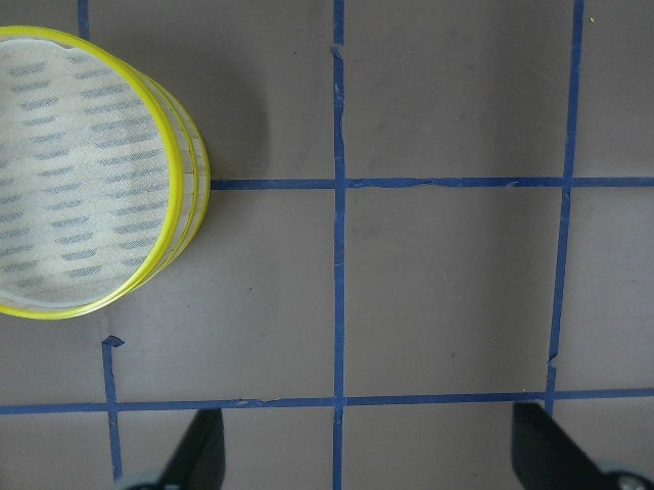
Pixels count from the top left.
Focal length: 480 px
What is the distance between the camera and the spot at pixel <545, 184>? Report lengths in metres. Maybe 0.496 m.
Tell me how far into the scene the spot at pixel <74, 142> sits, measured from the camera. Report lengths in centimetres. Around 38.2 cm.
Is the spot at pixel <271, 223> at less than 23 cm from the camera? Nope
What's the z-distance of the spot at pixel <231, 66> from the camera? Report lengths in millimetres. Its depth is about 463 mm.
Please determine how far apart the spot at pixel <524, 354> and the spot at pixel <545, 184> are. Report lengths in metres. Looks like 0.188 m.
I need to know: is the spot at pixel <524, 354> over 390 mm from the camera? Yep
